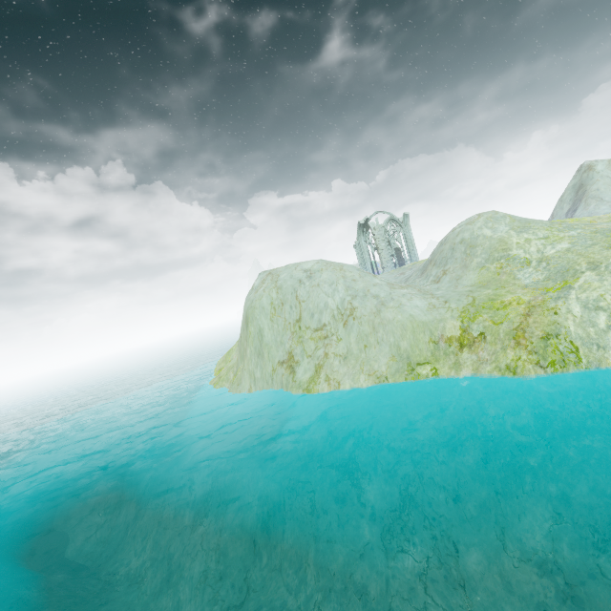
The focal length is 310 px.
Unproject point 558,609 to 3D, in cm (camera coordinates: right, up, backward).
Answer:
(719, -866, -870)

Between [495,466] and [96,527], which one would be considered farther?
[96,527]

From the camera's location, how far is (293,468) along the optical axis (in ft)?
49.2

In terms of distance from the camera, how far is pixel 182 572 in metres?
14.7

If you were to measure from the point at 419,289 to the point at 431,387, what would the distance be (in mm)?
7520

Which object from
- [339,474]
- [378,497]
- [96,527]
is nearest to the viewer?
[378,497]

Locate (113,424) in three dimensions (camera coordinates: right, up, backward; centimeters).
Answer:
(-2149, -1328, -3412)

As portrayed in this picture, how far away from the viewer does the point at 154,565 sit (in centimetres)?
1611

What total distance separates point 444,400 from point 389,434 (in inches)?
121

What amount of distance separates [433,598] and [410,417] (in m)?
6.19

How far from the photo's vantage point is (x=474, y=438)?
40.9 ft

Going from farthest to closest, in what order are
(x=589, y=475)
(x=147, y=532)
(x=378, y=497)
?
(x=147, y=532) → (x=378, y=497) → (x=589, y=475)

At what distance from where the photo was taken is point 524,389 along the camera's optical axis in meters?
12.5

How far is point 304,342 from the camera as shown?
20938mm

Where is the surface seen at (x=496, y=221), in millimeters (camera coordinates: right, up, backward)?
(13128, 5729, -20953)

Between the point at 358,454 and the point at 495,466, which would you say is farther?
the point at 358,454

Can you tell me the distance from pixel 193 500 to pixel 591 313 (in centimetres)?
2187

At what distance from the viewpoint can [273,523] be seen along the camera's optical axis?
13.9m

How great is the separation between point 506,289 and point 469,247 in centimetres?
548

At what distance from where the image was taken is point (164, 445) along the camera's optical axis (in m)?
23.2

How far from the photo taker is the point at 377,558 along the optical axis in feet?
36.1

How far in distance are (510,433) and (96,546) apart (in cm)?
2515

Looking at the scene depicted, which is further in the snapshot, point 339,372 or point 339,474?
point 339,372
